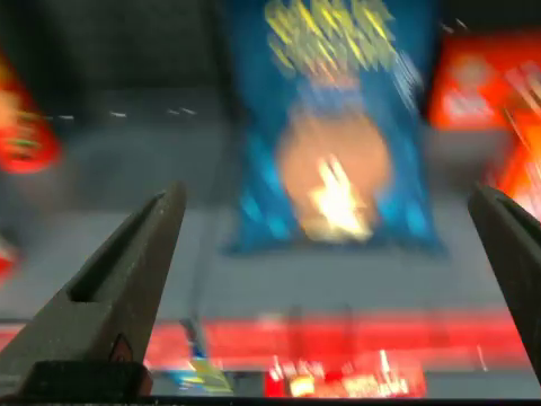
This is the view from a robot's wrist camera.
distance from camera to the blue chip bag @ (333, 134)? 0.264 m or so.
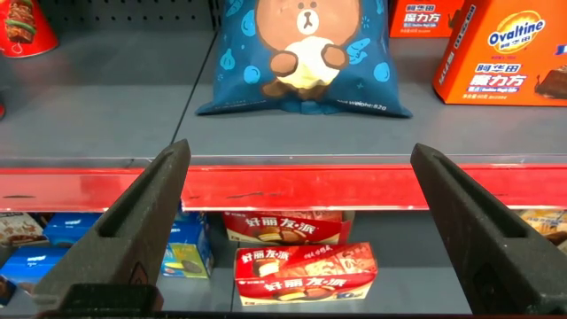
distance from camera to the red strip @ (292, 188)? 0.249 m or so.
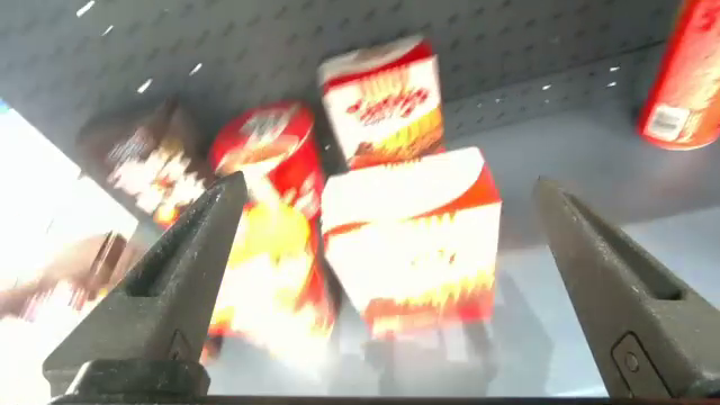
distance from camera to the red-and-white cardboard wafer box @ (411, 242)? 0.211 m or so.
